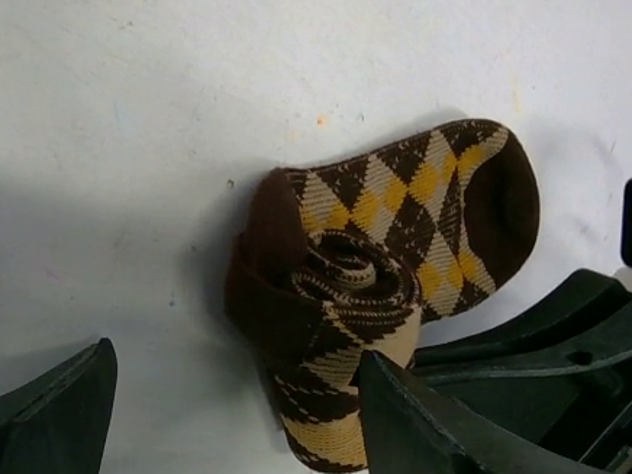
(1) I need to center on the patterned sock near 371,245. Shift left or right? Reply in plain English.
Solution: From the hand's current position, the patterned sock near 371,245 is to the right.
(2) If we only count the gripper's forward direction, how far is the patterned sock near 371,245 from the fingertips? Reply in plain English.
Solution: Along the tool axis, the patterned sock near 371,245 sits beyond the tool tip by 1.8in.
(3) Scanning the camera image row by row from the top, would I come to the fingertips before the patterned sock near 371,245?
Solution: No.
